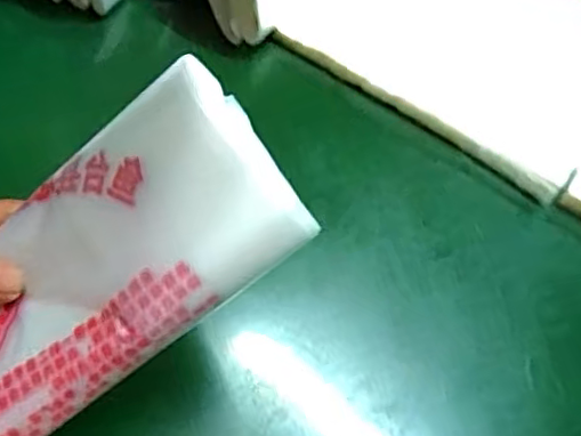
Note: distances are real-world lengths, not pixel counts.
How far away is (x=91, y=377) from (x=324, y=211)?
0.782ft

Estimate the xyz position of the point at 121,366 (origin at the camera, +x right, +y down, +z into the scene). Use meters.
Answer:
(-0.073, 0.065, 0.282)

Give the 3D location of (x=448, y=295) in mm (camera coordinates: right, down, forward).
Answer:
(98, 52, 465)

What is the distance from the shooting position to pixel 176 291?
0.902 feet

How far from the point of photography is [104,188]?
285 mm

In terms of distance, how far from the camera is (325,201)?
1.595ft

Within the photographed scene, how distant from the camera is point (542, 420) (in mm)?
429

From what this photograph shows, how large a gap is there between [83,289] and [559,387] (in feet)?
0.993

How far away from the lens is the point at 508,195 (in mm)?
511

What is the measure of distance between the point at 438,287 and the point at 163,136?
251mm

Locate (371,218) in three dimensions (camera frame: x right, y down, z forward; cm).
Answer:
(5.2, 0.2, 48.5)

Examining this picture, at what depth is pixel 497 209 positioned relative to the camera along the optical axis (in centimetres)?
50.4

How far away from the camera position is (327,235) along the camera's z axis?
47.4 centimetres

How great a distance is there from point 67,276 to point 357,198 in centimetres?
24.9

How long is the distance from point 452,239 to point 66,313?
28.6cm

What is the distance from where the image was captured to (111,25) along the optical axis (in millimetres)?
545

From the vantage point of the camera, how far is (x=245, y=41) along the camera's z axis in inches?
21.15
